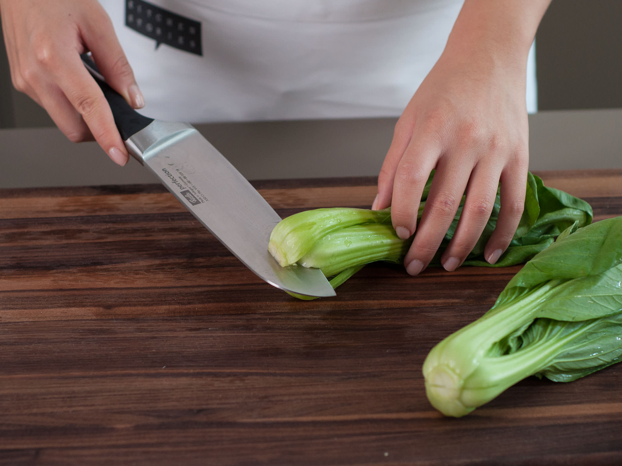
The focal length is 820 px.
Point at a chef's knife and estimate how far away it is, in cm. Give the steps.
Position in the image: (209, 190)
Edges: (82, 59), (334, 294)
Size in the image = √((334 - 82)² + (294 - 59)²) = 345 px
Physical size ≈ 24.0 cm
Depth = focal length · physical size / size in the image = 820 · 24.0 / 345 = 57.0 cm
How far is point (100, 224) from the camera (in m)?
0.632
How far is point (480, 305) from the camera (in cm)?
53.1
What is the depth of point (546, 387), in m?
0.461
